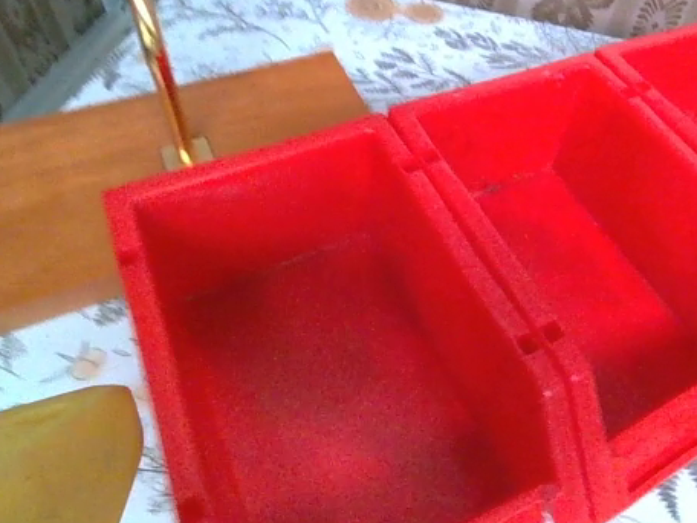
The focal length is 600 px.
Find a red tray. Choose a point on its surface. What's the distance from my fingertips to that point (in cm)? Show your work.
Where the fingertips would meet: at (435, 410), depth ≈ 9.4 cm
Red tray: at (437, 329), depth ≈ 26.8 cm
Ahead = object depth - fingertip depth = 26.8 - 9.4 = 17.4 cm
Right of the fingertips ≈ 0.4 cm
Down from the fingertips ≈ 2.7 cm
Straight-line distance = √(ahead² + right² + down²) = √(17.4² + 0.4² + 2.7²) = 17.6 cm
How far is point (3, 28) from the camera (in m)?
0.400
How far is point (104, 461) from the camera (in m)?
0.086
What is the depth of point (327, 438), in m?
0.251
